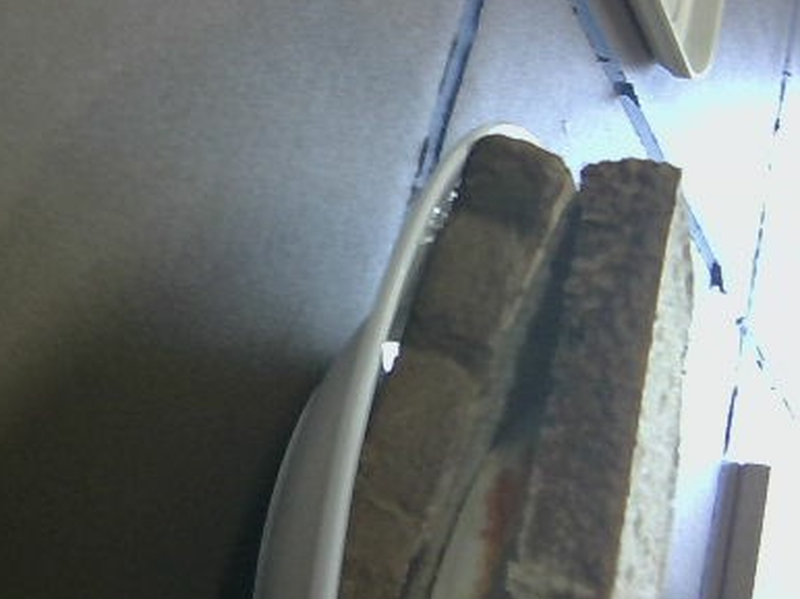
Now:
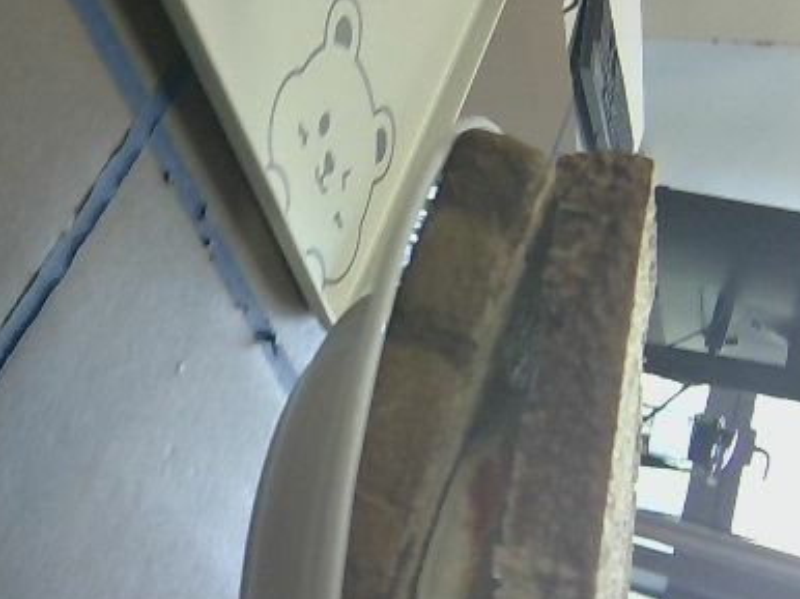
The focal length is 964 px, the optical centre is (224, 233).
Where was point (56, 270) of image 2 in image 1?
[468, 33]
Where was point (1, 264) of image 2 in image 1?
[430, 32]
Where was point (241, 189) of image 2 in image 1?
out of view
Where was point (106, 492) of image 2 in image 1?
hidden
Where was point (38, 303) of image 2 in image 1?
[460, 69]
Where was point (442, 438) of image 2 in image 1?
moved
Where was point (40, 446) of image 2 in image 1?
hidden
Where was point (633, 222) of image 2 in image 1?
moved
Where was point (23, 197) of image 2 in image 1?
out of view
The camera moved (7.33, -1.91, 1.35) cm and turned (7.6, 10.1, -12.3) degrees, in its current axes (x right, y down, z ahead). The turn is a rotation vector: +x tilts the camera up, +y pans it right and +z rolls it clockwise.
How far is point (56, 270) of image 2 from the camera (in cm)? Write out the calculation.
In image 1: (468, 33)
Lens distortion: small
Corrected for the turn = (468, 33) rotated by (-7.6, -10.1, 12.3) degrees = (313, 203)
Parallax in x = 313 - 56 = 257 px
Pixels from centre = 313 - 224 = 89 px
Depth = (focal length × move right - pixels from centre × move ahead) / parallax = (964 × 7.33 - 89 × 1.35) / 257 = (7066.12 - 120.15) / 257 = 6945.97 / 257 = 27.0 cm
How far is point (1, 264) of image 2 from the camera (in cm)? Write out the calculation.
In image 1: (430, 32)
Lens distortion: small
Corrected for the turn = (430, 32) rotated by (-7.6, -10.1, 12.3) degrees = (279, 194)
Parallax in x = 279 - 1 = 278 px
Pixels from centre = 279 - 224 = 55 px
Depth = (focal length × move right - pixels from centre × move ahead) / parallax = (964 × 7.33 - 55 × 1.35) / 278 = (7066.12 - 74.25) / 278 = 6991.87 / 278 = 25.2 cm
